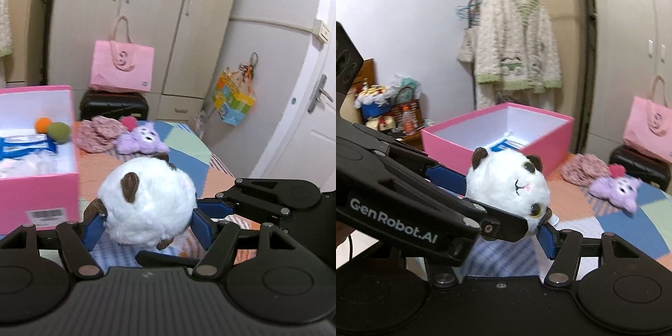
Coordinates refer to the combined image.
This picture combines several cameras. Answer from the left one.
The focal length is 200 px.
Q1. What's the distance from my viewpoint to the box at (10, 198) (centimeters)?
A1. 18.5

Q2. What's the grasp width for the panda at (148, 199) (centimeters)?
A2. 6.8

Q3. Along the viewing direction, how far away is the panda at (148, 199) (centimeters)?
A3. 13.3

